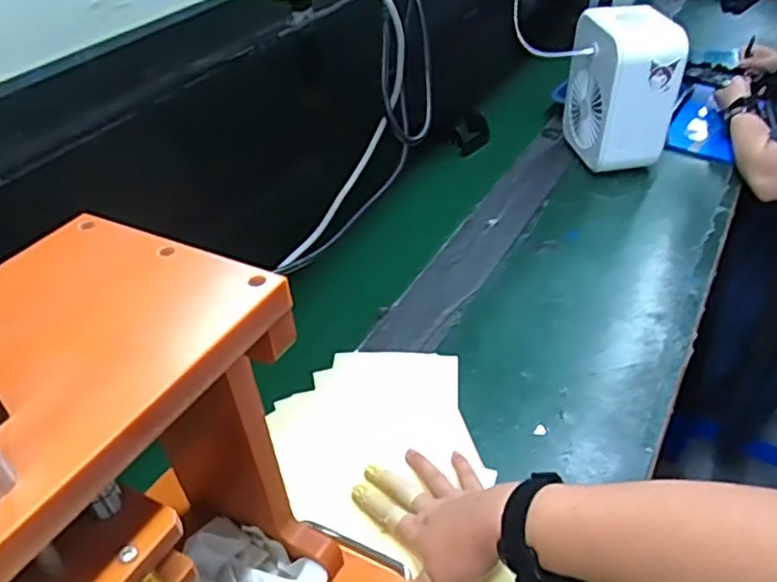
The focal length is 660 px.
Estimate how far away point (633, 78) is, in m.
0.995
